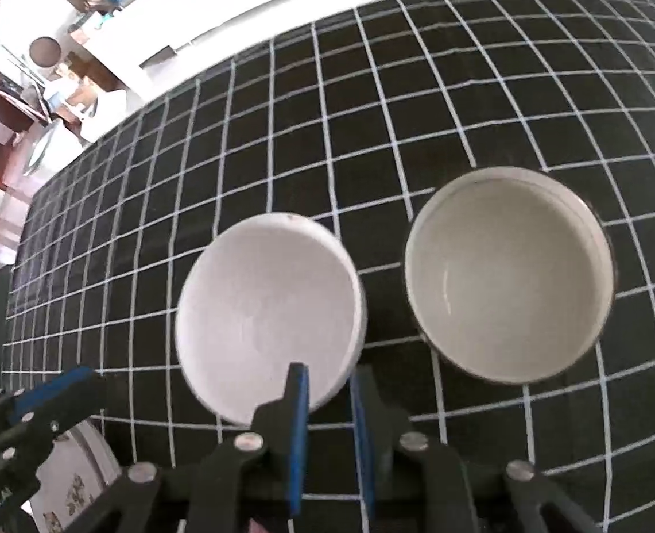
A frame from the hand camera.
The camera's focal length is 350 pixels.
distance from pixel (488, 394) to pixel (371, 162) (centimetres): 17.5
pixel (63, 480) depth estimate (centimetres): 24.2
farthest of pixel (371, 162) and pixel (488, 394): pixel (371, 162)
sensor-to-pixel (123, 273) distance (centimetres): 31.0
